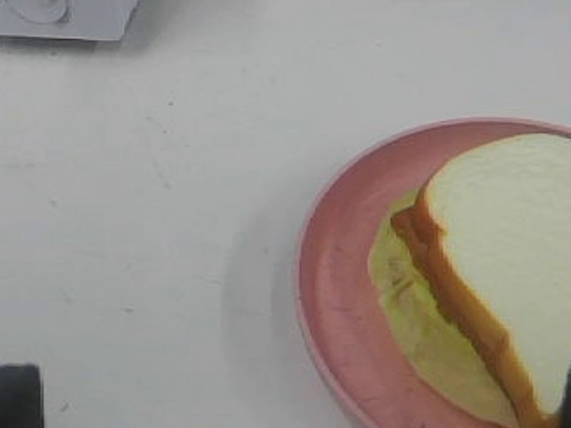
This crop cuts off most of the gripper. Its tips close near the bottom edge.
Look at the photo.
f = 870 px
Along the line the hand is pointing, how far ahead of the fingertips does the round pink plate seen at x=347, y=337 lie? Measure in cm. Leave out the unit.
25.5
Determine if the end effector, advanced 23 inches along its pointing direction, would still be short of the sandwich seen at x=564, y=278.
No
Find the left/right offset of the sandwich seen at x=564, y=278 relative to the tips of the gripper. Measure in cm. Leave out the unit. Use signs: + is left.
-11.7
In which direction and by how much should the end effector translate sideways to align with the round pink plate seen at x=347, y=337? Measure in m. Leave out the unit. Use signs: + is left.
-0.027
